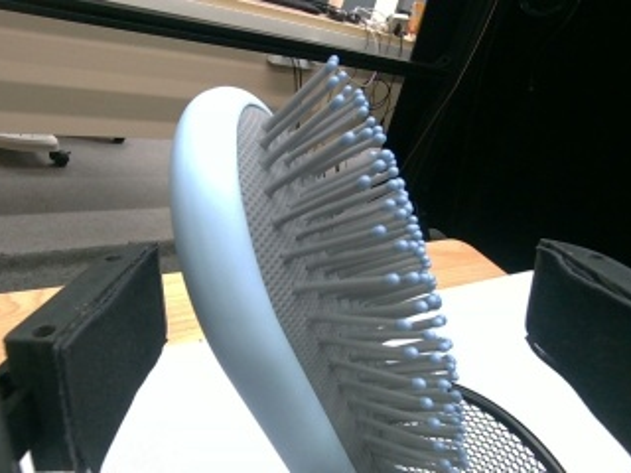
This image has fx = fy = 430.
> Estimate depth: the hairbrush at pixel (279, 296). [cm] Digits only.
6.4
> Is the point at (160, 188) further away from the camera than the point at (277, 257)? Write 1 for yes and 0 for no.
1
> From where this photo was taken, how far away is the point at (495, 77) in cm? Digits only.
126.3
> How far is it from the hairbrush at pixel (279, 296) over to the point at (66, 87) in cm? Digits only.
125.4
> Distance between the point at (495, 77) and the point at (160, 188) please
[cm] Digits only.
123.1
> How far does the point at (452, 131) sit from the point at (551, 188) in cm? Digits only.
32.8
